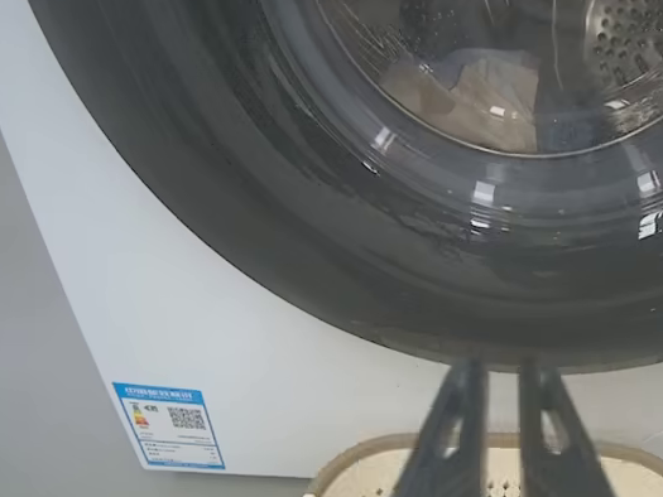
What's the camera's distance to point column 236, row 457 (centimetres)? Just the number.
55.6
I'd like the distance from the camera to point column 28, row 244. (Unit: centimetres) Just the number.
89.3
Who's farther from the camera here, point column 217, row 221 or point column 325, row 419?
point column 325, row 419
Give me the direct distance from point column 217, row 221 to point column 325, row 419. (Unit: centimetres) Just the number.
21.3
